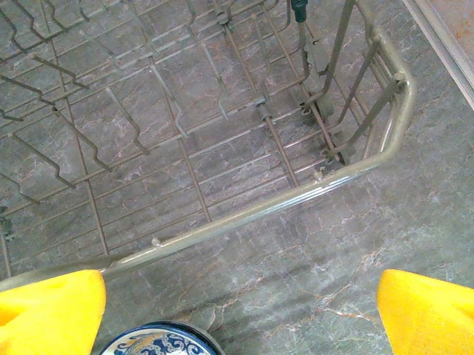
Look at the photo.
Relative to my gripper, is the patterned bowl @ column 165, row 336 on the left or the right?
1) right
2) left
2
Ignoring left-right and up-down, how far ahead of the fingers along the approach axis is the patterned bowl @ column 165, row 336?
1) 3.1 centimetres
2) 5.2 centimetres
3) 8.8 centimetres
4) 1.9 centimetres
3
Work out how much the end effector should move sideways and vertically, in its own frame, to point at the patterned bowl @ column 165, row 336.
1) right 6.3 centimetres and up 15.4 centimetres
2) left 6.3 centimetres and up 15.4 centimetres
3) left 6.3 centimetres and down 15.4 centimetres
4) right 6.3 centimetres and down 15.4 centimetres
3
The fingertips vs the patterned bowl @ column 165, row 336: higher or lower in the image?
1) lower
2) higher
2
